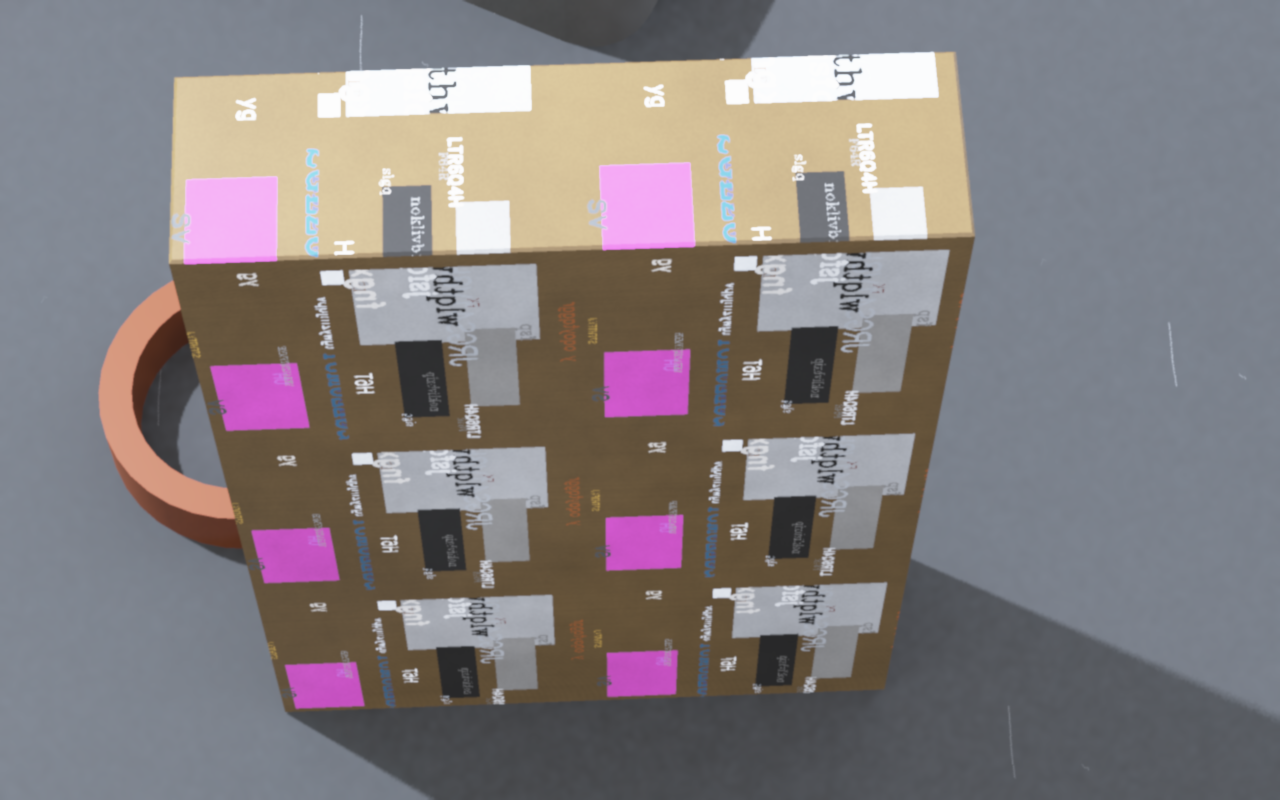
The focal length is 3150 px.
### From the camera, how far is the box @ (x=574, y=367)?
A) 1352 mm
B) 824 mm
B

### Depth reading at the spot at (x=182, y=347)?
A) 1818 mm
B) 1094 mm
B

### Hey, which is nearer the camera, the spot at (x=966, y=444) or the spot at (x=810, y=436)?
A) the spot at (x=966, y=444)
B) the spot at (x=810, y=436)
B

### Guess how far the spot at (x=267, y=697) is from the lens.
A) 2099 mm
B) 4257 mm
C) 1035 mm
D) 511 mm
C

